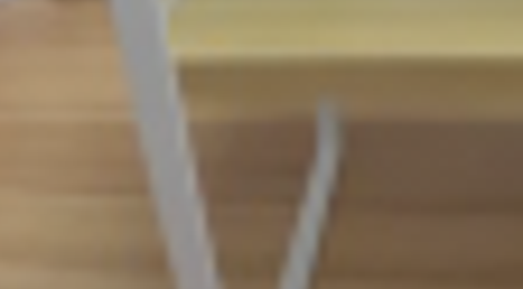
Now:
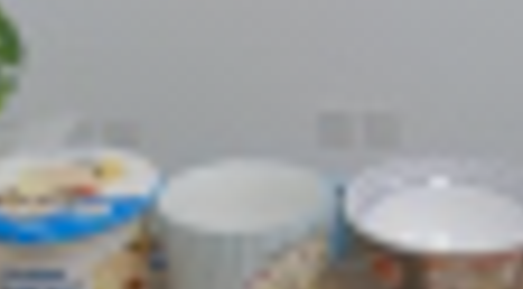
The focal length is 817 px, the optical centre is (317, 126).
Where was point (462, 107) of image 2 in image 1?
out of view
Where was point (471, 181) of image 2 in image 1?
out of view
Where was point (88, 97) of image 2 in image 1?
out of view
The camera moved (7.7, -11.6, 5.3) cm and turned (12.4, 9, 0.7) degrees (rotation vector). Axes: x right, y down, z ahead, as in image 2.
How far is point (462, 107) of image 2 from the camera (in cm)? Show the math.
In image 1: out of view, so can't triangulate
Estimated depth ≈ 199.7 cm
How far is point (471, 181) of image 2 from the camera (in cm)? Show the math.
In image 1: out of view, so can't triangulate
Estimated depth ≈ 60.6 cm
